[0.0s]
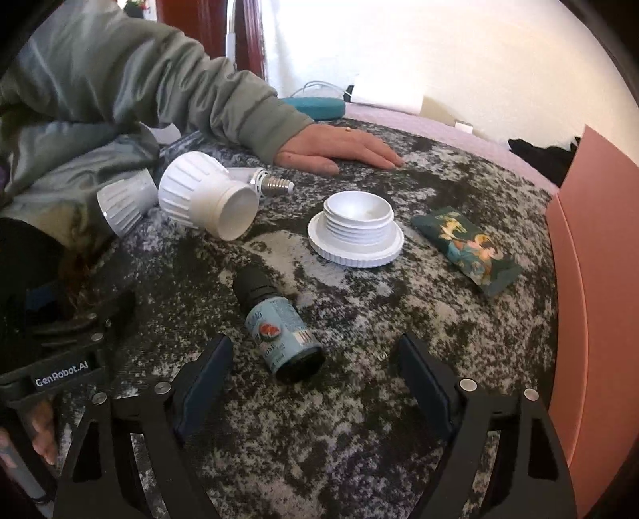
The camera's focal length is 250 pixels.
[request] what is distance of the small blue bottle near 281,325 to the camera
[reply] 10.8 cm
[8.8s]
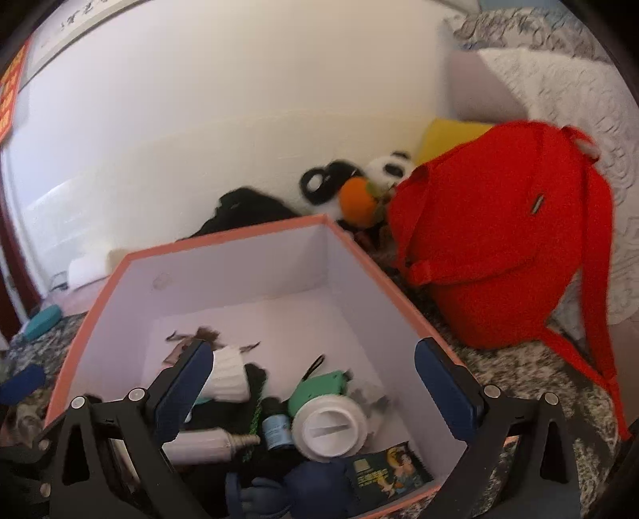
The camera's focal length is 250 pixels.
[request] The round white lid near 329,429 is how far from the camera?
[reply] 18.3 cm
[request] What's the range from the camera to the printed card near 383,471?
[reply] 15.4 cm
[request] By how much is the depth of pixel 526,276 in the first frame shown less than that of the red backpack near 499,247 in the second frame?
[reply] 10.4 cm
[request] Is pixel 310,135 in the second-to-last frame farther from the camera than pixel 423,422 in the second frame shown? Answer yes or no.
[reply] Yes
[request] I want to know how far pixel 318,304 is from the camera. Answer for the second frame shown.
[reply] 36.8 cm
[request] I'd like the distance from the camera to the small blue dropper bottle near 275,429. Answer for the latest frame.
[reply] 18.8 cm
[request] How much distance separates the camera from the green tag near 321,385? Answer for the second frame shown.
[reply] 22.7 cm
